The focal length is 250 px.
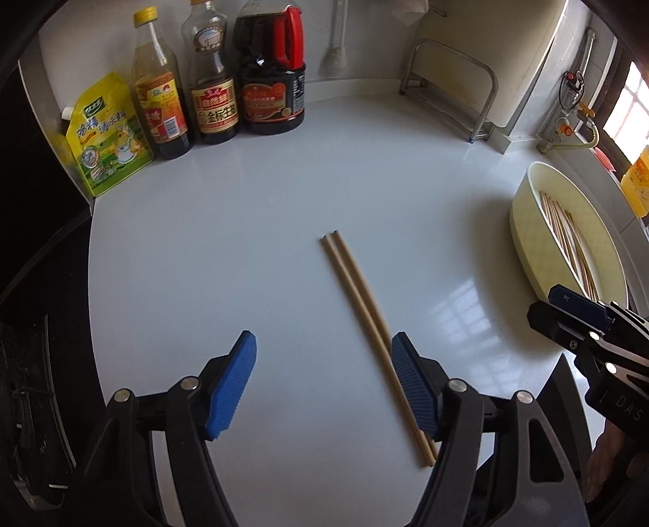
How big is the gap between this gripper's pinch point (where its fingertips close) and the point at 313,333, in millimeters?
74

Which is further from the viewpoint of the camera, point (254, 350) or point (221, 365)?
point (254, 350)

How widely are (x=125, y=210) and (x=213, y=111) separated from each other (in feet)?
0.599

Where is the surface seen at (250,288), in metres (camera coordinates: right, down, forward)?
(-0.066, 0.016, 0.216)

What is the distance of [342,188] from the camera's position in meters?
0.283

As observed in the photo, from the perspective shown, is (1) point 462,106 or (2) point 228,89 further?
(1) point 462,106

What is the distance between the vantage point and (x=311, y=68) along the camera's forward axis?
1.128 ft

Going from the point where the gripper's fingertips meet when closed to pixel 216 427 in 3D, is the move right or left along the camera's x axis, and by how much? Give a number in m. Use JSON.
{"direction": "left", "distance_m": 0.034}

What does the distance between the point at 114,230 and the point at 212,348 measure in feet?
0.728

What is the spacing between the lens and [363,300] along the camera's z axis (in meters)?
0.215

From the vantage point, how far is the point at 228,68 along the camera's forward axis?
22.9 centimetres

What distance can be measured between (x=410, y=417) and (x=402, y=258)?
0.152 m

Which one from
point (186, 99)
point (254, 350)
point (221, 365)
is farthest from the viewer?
point (186, 99)

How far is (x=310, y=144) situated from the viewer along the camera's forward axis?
32.3 centimetres

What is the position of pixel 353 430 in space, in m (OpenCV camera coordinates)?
(0.023, 0.125, 0.166)

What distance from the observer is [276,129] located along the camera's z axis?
12.72 inches

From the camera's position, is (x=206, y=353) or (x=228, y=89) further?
(x=228, y=89)

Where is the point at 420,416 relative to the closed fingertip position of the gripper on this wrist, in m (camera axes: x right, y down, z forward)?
(0.035, 0.018, -0.056)

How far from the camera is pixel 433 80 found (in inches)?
14.66

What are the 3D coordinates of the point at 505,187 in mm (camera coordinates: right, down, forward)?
(319, -148, 331)

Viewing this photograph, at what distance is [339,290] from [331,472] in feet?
0.523

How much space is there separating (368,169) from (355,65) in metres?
0.282

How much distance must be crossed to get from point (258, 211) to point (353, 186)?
0.384 feet

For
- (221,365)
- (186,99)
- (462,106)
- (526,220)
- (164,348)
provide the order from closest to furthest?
(221,365) < (164,348) < (526,220) < (186,99) < (462,106)

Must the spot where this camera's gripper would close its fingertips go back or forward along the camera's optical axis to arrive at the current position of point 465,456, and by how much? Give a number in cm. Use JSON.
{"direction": "back", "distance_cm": 8.8}

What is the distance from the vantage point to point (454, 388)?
7.0 cm

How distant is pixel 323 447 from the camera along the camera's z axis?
0.518 feet
